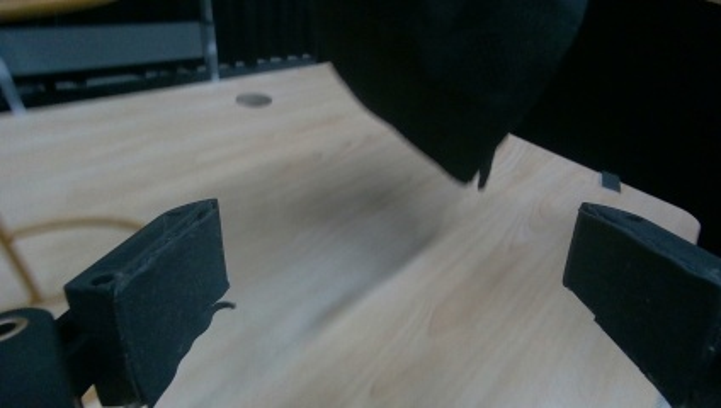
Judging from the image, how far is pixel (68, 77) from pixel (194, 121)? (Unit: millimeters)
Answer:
1877
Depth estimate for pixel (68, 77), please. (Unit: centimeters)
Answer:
178.0
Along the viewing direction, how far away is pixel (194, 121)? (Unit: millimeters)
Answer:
447
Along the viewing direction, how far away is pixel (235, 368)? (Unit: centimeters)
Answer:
21.1
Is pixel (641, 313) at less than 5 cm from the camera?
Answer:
No
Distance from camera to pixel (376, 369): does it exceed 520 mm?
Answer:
No
